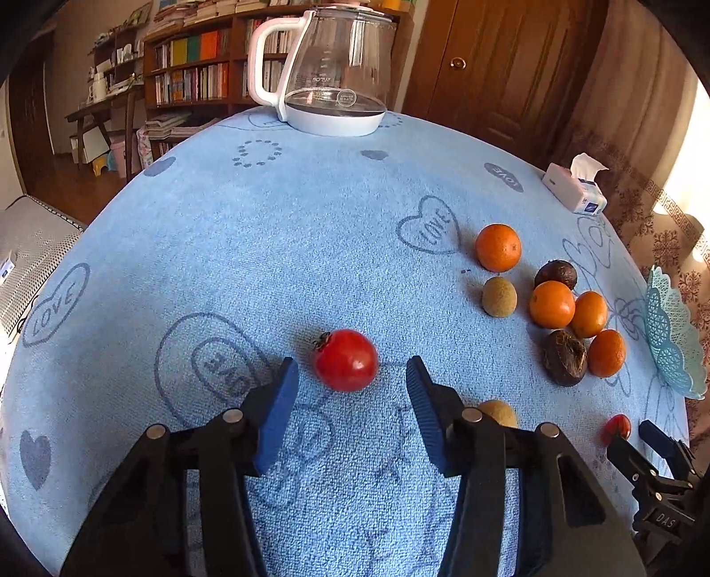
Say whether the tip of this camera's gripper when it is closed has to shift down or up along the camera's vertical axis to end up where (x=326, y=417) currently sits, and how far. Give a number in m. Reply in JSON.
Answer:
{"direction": "down", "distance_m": 0.024}

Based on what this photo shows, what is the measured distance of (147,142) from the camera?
1.30 meters

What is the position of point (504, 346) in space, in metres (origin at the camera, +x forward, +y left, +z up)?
(0.159, -0.102, -0.036)

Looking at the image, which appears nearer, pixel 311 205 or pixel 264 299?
pixel 264 299

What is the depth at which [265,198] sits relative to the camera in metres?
0.20

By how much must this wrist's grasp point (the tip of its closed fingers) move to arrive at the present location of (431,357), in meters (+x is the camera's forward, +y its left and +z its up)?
(0.016, -0.046, -0.002)

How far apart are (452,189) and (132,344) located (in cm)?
31.1

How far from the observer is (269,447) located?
0.07m

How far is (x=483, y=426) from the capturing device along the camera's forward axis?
0.221 ft

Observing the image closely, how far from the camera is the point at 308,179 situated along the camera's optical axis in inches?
9.00

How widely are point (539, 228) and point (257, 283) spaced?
30.9 centimetres

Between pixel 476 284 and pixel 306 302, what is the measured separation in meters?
0.12

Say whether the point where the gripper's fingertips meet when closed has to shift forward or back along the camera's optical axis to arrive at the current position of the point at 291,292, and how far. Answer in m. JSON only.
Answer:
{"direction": "forward", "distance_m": 0.025}

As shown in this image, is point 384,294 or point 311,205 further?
point 311,205

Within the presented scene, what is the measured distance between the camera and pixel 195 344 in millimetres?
123

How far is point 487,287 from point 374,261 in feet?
0.26

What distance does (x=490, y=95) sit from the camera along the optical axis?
935 mm

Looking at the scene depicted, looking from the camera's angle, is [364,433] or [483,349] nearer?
[364,433]

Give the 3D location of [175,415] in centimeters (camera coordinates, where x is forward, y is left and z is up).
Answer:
(9.7, 8.1, -5.7)

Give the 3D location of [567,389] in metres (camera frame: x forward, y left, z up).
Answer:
(0.143, -0.157, -0.070)

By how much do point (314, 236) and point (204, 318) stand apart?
93 mm

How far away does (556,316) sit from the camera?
158 mm

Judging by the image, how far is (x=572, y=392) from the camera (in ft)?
0.47

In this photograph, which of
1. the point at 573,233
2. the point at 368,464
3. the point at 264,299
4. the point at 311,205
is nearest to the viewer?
the point at 368,464

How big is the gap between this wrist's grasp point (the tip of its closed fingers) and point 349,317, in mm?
31

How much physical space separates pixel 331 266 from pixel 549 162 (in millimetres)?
1381

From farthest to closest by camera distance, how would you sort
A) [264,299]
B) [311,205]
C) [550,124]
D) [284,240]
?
[550,124] → [311,205] → [284,240] → [264,299]
